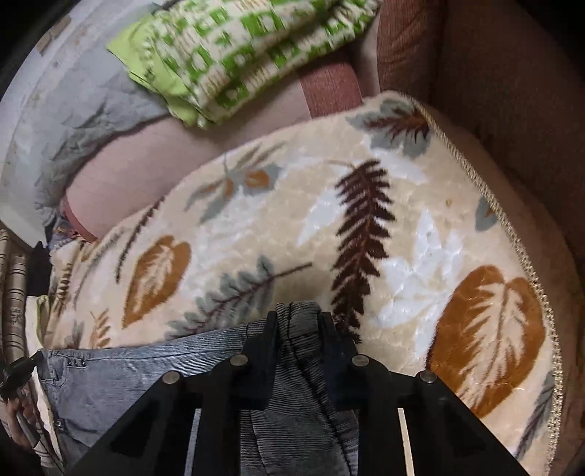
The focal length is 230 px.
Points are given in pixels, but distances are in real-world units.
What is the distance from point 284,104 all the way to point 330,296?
303 mm

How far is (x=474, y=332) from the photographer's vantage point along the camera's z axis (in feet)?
0.419

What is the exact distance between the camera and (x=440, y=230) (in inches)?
6.85

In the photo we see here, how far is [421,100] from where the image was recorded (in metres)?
0.284

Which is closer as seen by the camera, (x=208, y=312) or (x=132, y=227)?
(x=208, y=312)

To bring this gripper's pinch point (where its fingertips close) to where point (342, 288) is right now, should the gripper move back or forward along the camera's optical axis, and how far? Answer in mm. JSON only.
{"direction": "forward", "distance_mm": 57}

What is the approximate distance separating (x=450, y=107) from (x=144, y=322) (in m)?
0.567

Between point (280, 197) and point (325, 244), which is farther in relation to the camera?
point (280, 197)

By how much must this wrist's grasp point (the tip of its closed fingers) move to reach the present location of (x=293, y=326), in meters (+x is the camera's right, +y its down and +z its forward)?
(-0.003, 0.004, 0.000)

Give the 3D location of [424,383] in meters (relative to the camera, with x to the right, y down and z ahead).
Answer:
(0.045, 0.044, 0.061)

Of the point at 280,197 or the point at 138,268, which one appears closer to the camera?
the point at 280,197

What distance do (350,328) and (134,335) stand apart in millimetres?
271

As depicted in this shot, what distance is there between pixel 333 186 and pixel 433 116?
0.219 metres

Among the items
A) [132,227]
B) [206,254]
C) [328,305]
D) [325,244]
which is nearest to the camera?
[328,305]

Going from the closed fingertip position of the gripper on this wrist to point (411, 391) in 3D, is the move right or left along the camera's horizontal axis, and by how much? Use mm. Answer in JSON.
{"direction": "right", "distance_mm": 40}

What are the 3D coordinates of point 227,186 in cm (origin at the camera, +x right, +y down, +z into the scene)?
(-9.8, -10.1, 30.0)

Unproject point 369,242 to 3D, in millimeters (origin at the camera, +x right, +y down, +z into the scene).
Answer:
(67, -14, 197)

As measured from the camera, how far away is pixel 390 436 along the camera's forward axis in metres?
0.042

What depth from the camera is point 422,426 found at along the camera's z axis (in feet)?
0.154

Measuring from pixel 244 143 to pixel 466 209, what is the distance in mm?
345

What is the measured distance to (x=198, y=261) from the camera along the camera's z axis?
9.80 inches

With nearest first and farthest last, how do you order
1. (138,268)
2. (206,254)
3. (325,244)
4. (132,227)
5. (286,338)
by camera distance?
(286,338) < (325,244) < (206,254) < (138,268) < (132,227)

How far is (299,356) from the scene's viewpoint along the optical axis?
12.2cm

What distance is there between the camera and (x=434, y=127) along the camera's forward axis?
0.236m

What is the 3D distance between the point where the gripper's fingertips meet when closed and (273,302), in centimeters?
7.1

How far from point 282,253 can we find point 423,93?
39.2 centimetres

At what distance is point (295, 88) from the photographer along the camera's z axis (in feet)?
0.921
